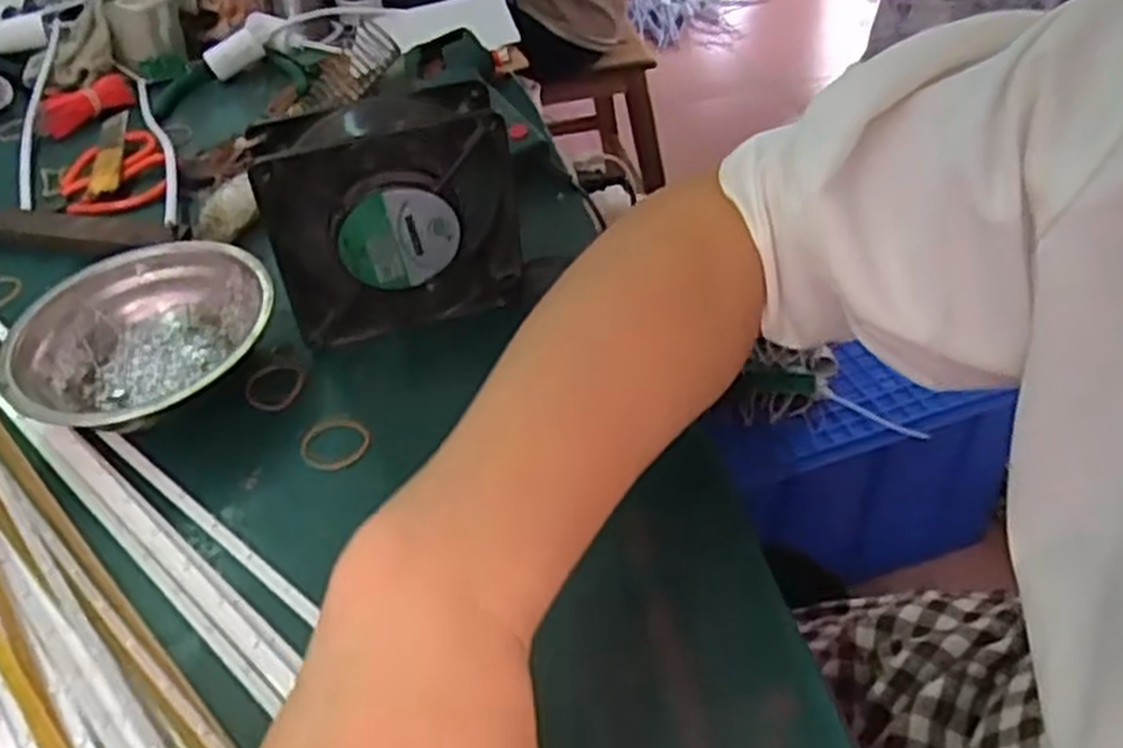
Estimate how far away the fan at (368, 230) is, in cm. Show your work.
Edge pixels: (261, 223), (512, 162)
Actual size: about 13.2 cm
Size in the image = sqrt((512 - 261)^2 + (223 - 162)^2) = 258 px
Focal length: about 890 px
Depth = focal length * actual size / size in the image = 890 * 13.2 / 258 = 45.5 cm
